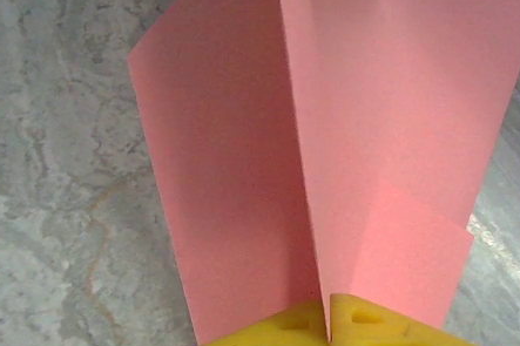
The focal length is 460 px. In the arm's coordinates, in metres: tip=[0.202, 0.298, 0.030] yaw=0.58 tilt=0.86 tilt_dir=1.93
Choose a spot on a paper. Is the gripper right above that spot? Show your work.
Paper: at (396, 131)
Going straight down, the gripper lands at: (316, 322)
Gap right in the picture ≈ 0.022 m
Gap up in the picture ≈ 0.048 m
Picture right, in the arm's axes = (cos(yaw), sin(yaw)) = (cos(0.58), sin(0.58)) = (0.836, 0.548)
Picture up, in the arm's axes = (-sin(yaw), cos(yaw)) = (-0.548, 0.836)
Move = gap right × picture right + gap up × picture up = 0.022 × (0.836, 0.548) + 0.048 × (-0.548, 0.836) = (-0.008, 0.052) m
Goal = tip + move = (0.202, 0.298) + (-0.008, 0.052) = (0.194, 0.350) m
Distance to move = √((-0.008)² + 0.052²) = 0.053 m
Lined up (within 0.02 m)? 0.053 ≥ 0.02, so no
